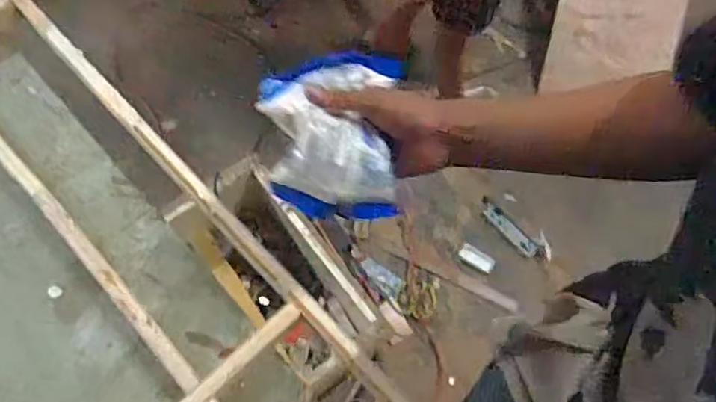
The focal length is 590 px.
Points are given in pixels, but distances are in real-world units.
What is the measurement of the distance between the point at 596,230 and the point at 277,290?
46.35 inches

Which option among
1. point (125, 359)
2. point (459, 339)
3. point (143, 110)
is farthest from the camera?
point (143, 110)

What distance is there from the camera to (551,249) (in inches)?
62.21

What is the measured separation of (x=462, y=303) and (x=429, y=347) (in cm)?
15.0

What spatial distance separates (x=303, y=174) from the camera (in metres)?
0.50

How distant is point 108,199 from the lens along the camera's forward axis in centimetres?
68.7

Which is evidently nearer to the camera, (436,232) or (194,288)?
(194,288)

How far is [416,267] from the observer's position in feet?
5.06

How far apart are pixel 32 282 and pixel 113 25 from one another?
5.249 feet

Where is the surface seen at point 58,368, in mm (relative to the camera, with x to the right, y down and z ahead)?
(-310, 174, 613)

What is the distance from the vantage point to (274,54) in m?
2.04

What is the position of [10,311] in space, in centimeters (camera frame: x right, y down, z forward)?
(-37.5, 11.9, 63.8)

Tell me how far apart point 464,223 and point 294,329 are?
3.430 ft

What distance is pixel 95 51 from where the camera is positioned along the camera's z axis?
1980 mm

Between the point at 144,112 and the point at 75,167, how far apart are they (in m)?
1.27

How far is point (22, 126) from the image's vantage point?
28.58 inches

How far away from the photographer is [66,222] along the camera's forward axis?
660mm

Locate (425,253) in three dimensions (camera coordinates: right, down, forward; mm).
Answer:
(179, 139, 1563)

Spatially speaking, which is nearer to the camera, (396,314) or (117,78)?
(396,314)

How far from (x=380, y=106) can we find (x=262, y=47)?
162.2 cm

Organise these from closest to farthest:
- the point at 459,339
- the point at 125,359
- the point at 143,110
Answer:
the point at 125,359 < the point at 459,339 < the point at 143,110

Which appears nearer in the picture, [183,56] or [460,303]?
[460,303]

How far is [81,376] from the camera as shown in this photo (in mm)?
609
